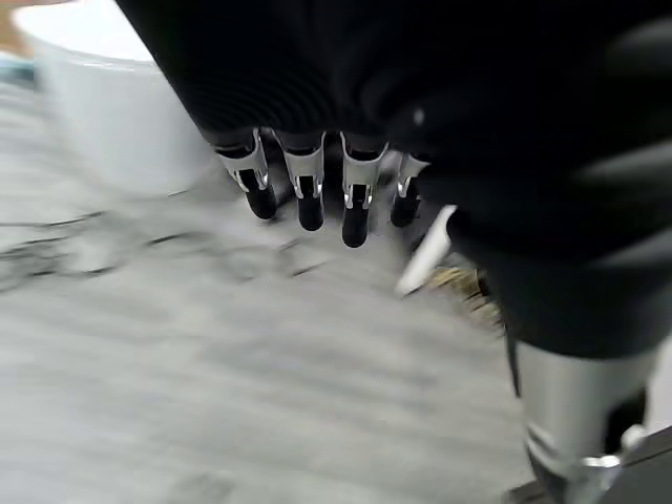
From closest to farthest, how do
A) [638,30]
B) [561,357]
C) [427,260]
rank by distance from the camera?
[638,30] → [561,357] → [427,260]

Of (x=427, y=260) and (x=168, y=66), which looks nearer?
(x=168, y=66)

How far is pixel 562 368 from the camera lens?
67 mm

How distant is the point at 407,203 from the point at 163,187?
2.978 feet

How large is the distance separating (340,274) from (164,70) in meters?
0.82

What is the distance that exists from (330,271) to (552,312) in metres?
0.83

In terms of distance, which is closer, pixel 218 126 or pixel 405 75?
pixel 405 75

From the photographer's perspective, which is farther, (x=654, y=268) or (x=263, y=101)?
(x=263, y=101)

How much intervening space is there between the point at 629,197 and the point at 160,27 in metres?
0.08

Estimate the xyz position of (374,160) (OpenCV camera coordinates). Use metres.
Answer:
(0.012, -0.046, 0.133)

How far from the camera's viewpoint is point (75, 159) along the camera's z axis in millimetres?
901

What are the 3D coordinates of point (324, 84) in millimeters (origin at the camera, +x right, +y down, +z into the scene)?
(-4, -38, 65)

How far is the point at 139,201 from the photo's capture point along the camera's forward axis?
34.42 inches

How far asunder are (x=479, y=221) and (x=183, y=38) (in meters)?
0.07

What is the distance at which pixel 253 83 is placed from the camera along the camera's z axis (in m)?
0.07

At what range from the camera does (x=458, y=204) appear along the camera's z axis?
0.217 ft

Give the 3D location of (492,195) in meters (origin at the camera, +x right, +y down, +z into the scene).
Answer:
(0.027, -0.014, 0.059)

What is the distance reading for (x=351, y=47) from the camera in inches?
2.00

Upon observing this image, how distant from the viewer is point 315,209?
0.18 meters

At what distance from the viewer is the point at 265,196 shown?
160 mm

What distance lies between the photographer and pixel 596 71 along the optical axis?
1.67 inches

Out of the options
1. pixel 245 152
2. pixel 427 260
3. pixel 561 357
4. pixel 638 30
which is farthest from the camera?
pixel 427 260
